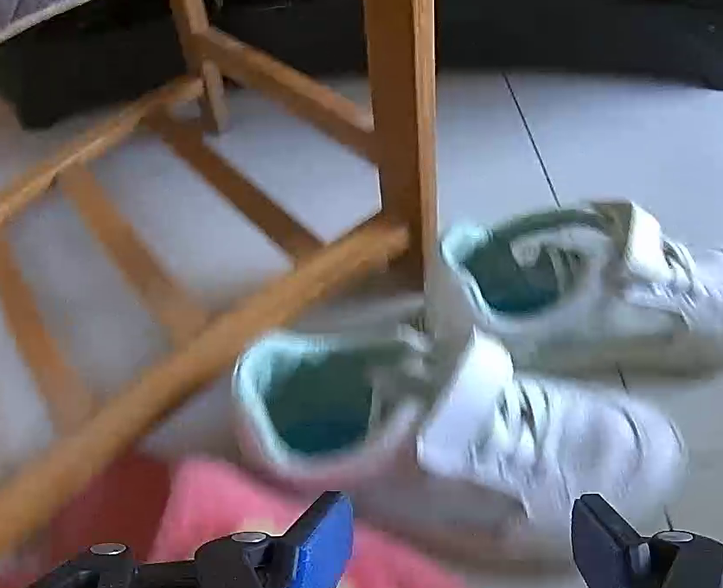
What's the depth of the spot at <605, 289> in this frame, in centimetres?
24 cm.
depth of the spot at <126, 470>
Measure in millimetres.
268 mm.
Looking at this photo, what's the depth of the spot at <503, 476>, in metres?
0.21 m.
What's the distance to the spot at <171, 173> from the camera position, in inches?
16 in.
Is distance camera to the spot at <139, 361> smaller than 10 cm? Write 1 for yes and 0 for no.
0
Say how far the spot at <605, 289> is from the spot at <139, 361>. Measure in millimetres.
231 mm.
